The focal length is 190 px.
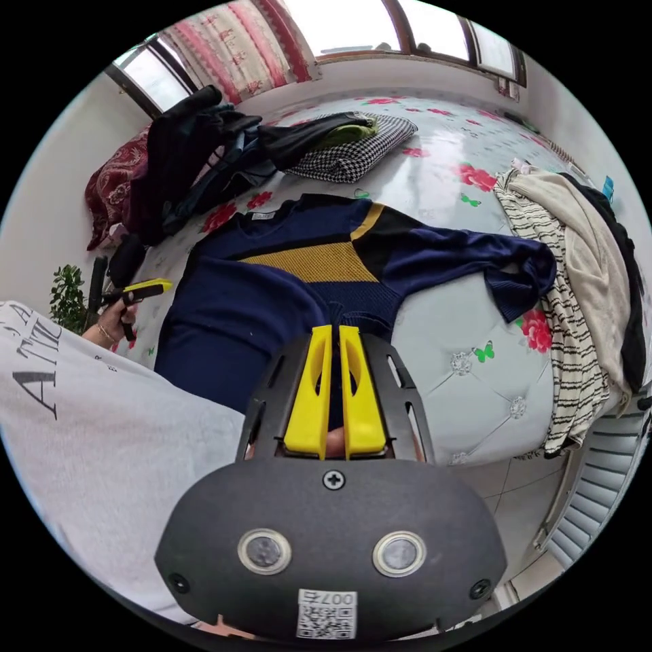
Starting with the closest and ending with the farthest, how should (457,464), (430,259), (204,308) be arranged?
1. (457,464)
2. (430,259)
3. (204,308)

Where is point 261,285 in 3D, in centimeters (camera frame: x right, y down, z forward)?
(-16.2, -11.4, 44.9)

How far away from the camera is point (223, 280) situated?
501 mm

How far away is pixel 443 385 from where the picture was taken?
0.30m

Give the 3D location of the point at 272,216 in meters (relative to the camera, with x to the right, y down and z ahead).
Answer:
(-0.177, -0.379, 0.549)

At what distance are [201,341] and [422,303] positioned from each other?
567 millimetres

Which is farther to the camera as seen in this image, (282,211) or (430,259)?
(282,211)

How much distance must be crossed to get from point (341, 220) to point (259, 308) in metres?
0.31

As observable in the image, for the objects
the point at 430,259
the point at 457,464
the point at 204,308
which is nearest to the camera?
the point at 457,464

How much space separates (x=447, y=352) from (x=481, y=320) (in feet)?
0.35

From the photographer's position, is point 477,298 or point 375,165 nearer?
point 477,298

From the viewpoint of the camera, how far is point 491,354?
0.962 ft

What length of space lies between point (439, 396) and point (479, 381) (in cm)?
9.0

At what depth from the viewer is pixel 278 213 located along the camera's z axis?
54.1 centimetres

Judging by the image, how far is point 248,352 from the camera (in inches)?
16.38

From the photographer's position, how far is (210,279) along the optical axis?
1.722 feet

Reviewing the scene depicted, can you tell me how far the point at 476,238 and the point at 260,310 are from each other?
0.54 metres

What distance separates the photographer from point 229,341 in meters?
0.44

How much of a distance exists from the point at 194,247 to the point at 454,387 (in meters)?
0.95

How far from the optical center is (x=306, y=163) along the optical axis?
509 mm

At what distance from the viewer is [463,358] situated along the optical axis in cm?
30.7

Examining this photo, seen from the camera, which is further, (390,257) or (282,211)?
(282,211)

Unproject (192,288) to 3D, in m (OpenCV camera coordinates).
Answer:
(-0.453, -0.145, 0.545)
